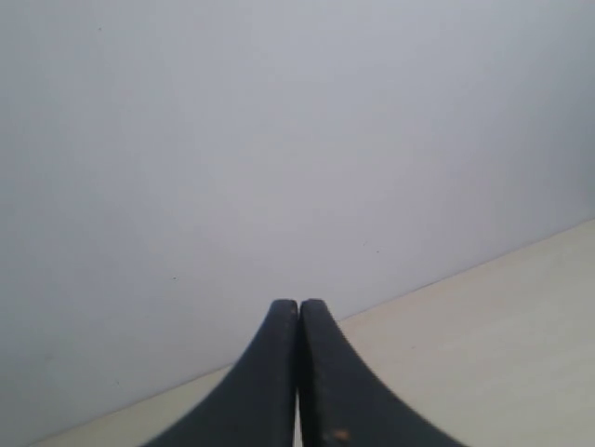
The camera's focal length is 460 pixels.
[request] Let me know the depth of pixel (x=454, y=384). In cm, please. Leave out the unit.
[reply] 48.0
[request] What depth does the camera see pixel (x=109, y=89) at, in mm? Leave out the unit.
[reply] 596
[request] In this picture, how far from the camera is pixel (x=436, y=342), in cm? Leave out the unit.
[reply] 55.9
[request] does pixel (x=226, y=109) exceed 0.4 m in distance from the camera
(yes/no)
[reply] Yes.
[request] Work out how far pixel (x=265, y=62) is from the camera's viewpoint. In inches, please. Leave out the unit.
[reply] 23.5
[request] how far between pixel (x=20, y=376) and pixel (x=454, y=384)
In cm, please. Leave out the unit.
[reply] 63.2
